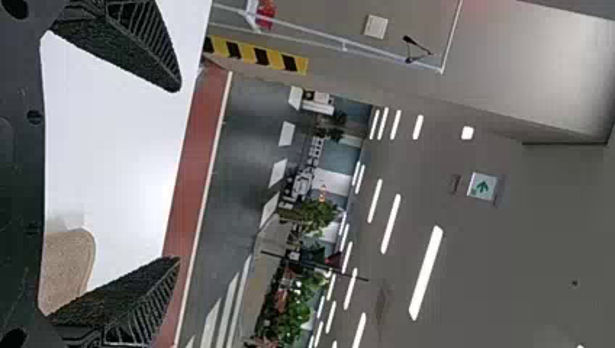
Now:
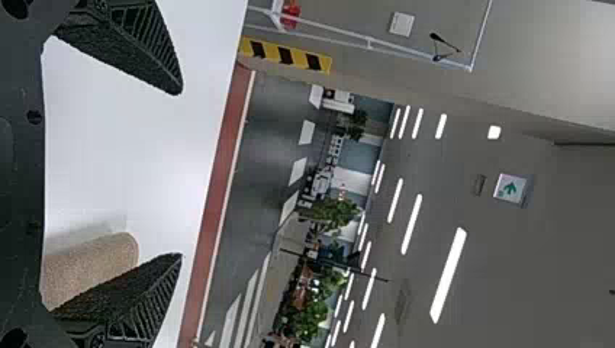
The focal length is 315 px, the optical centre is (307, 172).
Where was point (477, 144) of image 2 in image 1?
[452, 144]
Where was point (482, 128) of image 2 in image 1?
[455, 128]
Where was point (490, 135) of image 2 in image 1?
[464, 136]
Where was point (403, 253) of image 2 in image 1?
[383, 252]
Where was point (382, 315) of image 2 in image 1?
[363, 315]
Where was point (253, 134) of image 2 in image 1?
[230, 135]
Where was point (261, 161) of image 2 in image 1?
[240, 163]
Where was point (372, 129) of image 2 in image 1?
[352, 131]
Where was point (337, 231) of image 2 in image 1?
[318, 232]
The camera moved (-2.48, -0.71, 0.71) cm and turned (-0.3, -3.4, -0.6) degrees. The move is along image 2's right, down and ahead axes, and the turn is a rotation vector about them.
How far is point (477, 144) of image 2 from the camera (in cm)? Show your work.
Match in image 1: (452, 144)
Lens distortion: small
Without the rotation = (452, 144) rotated by (0.3, 3.4, 0.6) degrees = (476, 143)
Shift in x = 476 - 477 = -1 px, too small to triangulate
Depth ≈ 420.3 cm
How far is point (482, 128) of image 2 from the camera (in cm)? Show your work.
Match in image 1: (455, 128)
Lens distortion: small
Without the rotation = (455, 128) rotated by (0.3, 3.4, 0.6) degrees = (479, 127)
Shift in x = 479 - 482 = -3 px, too small to triangulate
Depth ≈ 419.5 cm
